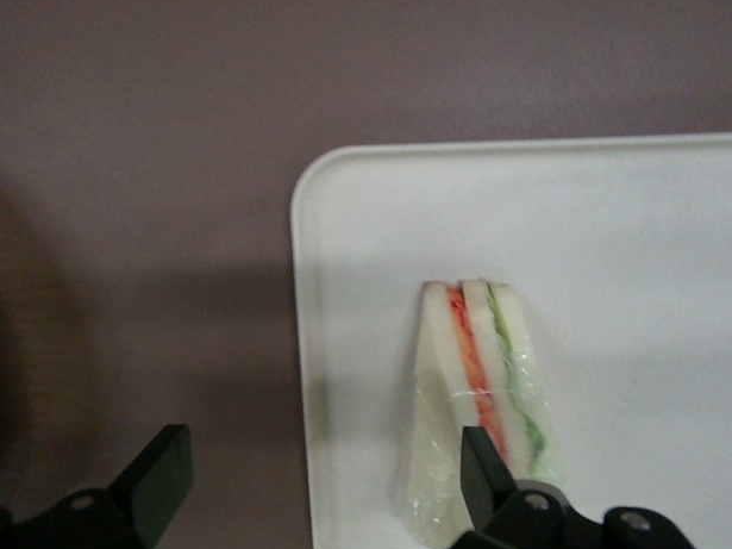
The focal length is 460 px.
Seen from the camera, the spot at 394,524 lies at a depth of 11.0 in.
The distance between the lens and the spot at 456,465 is 9.1 in.
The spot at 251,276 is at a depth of 10.3 in.
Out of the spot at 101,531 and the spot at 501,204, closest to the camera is the spot at 101,531.
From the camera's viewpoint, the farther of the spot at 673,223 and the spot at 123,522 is the spot at 673,223.
